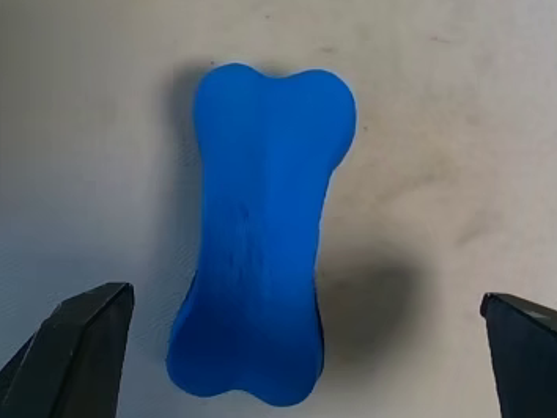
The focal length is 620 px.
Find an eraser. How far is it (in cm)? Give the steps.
Pixel: (261, 228)
Edges: (245, 391), (279, 76)
Span in the image = sqrt((279 - 245)**2 + (391 - 76)**2) = 317 px
Real span ~ 6.5 cm
Depth = focal length * real span / span in the image = 620 * 6.5 / 317 = 12.7 cm
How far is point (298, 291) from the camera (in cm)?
12.8
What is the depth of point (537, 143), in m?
0.141
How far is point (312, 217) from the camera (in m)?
0.128
